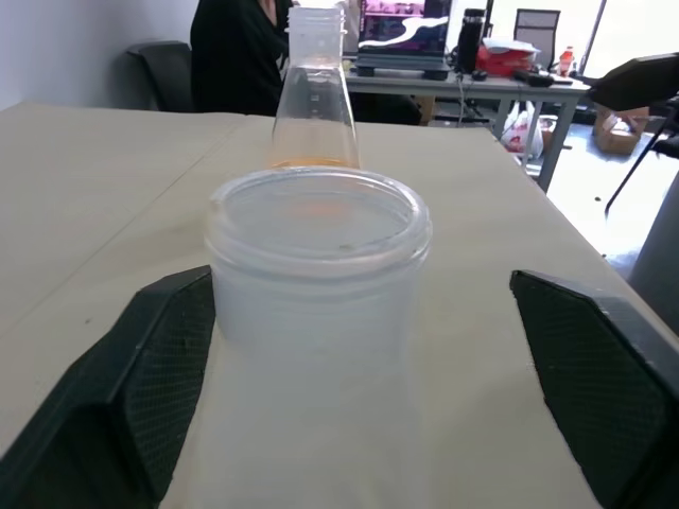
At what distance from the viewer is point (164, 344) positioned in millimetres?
67

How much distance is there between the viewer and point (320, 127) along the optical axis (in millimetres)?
257

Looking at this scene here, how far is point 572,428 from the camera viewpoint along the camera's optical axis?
0.246ft

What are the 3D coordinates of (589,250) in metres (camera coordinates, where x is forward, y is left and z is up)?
(0.364, -0.217, 0.004)

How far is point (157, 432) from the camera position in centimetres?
6.4

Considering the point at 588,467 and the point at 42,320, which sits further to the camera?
the point at 42,320

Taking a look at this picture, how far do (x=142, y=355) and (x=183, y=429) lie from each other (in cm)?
2.1

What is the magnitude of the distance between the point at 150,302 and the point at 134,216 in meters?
0.351

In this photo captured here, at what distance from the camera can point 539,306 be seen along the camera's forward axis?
8.9 cm

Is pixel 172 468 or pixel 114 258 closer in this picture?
pixel 172 468

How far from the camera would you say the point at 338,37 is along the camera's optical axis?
0.241 m

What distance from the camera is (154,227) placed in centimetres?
36.8

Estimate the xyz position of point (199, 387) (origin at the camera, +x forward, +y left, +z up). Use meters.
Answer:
(0.083, 0.028, -0.026)

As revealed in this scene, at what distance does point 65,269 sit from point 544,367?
32.8 cm

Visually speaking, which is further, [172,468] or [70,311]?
[70,311]

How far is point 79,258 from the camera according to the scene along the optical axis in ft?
1.049

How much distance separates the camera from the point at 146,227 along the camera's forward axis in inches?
14.45

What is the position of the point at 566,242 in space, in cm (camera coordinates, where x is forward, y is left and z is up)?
(37.5, -20.3, 1.2)

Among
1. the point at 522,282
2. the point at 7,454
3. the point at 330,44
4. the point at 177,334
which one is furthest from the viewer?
the point at 330,44

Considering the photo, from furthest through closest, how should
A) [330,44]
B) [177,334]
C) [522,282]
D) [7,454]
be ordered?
[330,44] → [522,282] → [177,334] → [7,454]

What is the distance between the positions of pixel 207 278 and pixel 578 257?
0.350 meters

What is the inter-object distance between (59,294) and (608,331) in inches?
12.44

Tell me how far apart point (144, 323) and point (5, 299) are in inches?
11.06
